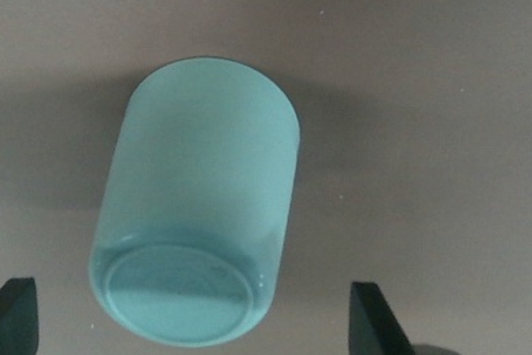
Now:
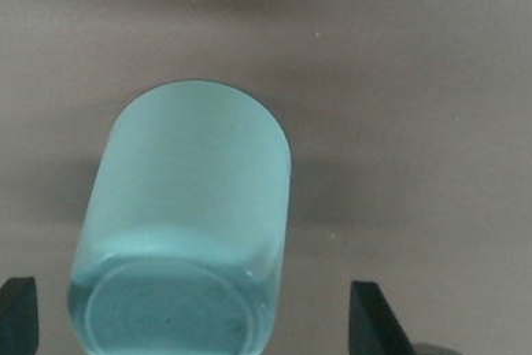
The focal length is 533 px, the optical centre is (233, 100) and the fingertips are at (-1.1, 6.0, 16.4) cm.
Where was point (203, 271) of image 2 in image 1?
[209, 257]
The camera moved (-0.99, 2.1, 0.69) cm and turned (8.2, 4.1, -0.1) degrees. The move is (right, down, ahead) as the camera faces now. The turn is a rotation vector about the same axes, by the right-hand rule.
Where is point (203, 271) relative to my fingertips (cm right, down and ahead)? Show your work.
Same point in image 1: (209, 257)
Lens distortion: small
Without the rotation = (209, 257) rotated by (-8.2, -4.1, 0.1) degrees = (168, 345)
Shift in y = 345 - 271 = 74 px
Pixels from centre = 345 - 100 = 245 px
Depth = (focal length * move down - pixels from centre * move ahead) / shift = (533 * 2.1 - 245 * 0.69) / 74 = (1119.3 - 169.05) / 74 = 950.25 / 74 = 12.8 cm
Right of the camera = (x - centre x) * depth / focal length = (203 - 233) * 12.8 / 533 = -0.7 cm
Down from the camera = (y - centre y) * depth / focal length = (271 - 100) * 12.8 / 533 = 4.1 cm
Offset = (right, down, depth) - fingertips = (-0.7, 4.1, 12.8) - (-1.1, 6.0, 16.4) = (0.4, -1.9, -3.6) cm
Between the fingers? no
